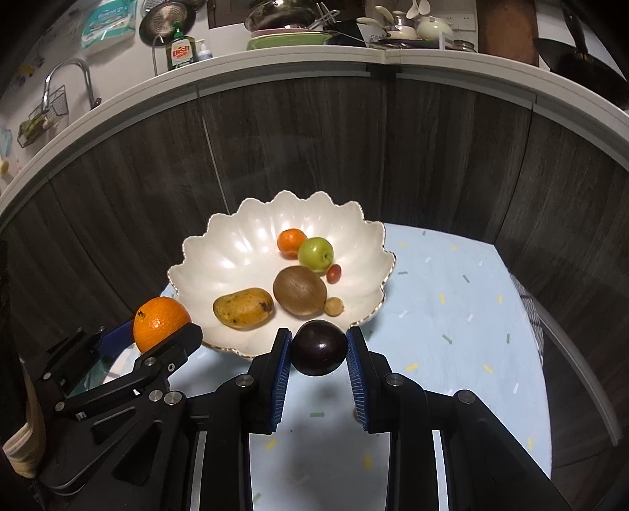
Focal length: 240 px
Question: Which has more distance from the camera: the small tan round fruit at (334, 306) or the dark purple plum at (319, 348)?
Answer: I'd go with the small tan round fruit.

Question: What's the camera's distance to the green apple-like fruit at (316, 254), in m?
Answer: Estimated at 0.313 m.

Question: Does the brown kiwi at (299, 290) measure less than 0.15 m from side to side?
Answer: Yes

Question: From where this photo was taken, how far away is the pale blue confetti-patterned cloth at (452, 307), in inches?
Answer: 11.3 in from the camera.

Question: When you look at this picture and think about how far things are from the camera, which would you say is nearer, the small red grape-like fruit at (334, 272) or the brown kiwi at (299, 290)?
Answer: The brown kiwi is closer.

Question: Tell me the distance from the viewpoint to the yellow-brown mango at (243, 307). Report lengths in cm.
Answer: About 26.2 cm from the camera.

